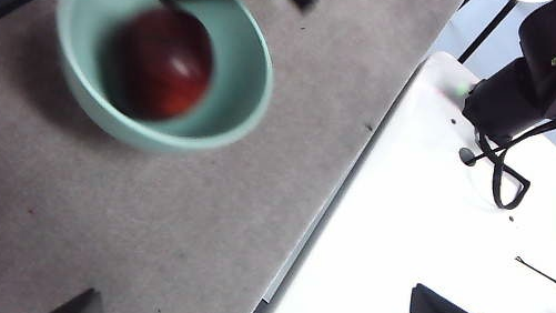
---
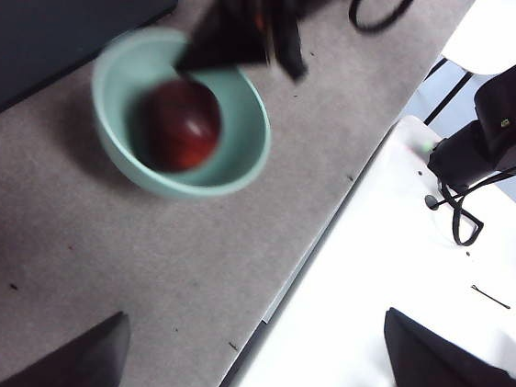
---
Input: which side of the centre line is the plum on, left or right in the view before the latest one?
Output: Left.
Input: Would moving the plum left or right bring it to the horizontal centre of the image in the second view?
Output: Right.
